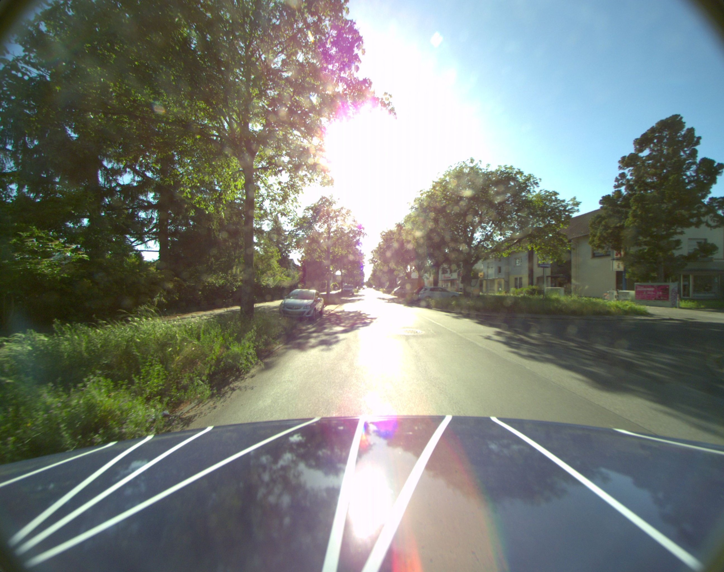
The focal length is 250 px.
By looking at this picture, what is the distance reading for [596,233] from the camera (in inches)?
812

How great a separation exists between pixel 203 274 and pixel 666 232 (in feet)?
111

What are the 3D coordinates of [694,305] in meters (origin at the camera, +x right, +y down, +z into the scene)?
(21.49, 1.06, 16.50)

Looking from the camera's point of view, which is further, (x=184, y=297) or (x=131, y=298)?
(x=184, y=297)

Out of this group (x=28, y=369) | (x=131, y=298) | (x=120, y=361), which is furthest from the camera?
(x=131, y=298)

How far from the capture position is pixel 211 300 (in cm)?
1558

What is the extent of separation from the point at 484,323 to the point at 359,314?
6.80 metres

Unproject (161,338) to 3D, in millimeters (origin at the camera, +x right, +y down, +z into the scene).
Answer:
(-3706, 917, 4669)

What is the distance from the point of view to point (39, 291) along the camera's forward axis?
7130 mm

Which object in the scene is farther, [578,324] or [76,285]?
[578,324]

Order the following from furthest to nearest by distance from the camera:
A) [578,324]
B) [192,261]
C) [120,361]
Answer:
[192,261]
[578,324]
[120,361]

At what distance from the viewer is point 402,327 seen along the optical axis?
9.90m

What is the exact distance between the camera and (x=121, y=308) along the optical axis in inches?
388

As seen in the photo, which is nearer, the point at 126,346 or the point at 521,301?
the point at 126,346

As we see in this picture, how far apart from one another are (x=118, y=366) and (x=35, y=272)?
5188mm

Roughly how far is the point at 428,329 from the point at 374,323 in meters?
2.69

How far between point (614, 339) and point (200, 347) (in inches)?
425

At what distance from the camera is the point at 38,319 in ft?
24.3

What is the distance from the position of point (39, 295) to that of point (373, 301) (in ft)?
73.6

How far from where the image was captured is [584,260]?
26.2 meters

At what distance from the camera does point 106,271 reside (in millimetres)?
9248

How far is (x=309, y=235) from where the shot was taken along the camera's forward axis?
22.8 m

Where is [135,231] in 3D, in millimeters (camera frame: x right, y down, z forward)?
(-14376, -3581, 16011)
